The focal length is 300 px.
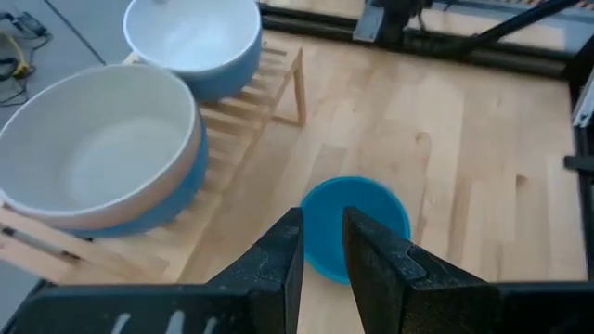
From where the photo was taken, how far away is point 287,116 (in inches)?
23.08

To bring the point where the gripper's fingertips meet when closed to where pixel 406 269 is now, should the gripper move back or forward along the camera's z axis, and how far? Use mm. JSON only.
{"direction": "back", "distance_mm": 47}

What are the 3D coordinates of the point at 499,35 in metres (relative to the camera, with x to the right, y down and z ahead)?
(0.384, -0.258, 0.570)

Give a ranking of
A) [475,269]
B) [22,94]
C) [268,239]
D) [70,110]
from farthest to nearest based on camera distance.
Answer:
[22,94], [475,269], [70,110], [268,239]

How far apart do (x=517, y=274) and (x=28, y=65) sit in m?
2.854

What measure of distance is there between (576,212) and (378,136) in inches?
12.75

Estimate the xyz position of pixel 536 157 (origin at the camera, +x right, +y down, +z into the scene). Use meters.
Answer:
(0.409, -0.022, 0.512)

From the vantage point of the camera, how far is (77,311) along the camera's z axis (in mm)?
35

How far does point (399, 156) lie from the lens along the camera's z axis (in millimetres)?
532

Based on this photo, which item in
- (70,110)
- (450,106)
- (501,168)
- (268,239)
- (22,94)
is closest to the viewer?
(268,239)

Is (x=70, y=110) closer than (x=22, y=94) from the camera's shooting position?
Yes

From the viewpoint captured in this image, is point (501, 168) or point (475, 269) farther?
point (501, 168)

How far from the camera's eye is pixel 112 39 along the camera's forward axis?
7.134 ft

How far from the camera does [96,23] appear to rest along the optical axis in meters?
2.290

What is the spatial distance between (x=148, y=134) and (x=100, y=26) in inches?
101.81

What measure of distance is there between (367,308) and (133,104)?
33.2 cm

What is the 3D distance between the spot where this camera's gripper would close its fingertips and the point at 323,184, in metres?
0.334

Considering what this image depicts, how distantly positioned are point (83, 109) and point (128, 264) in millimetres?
169

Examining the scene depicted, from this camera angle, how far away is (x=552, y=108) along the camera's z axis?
1.848 ft

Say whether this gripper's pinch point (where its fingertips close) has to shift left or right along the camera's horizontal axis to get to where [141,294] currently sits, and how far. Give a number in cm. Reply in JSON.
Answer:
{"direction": "left", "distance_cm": 2.8}

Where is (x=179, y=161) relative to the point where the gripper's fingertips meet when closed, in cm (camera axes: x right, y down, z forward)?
(-11.0, -2.6, 14.0)

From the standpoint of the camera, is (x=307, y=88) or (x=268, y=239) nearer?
(x=268, y=239)

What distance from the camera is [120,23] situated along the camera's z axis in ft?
7.453

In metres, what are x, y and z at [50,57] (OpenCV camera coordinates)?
(-1.761, -0.795, 2.106)

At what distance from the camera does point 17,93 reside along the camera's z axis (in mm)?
1936

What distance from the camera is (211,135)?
37.0 centimetres

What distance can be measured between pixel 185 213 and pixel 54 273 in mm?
136
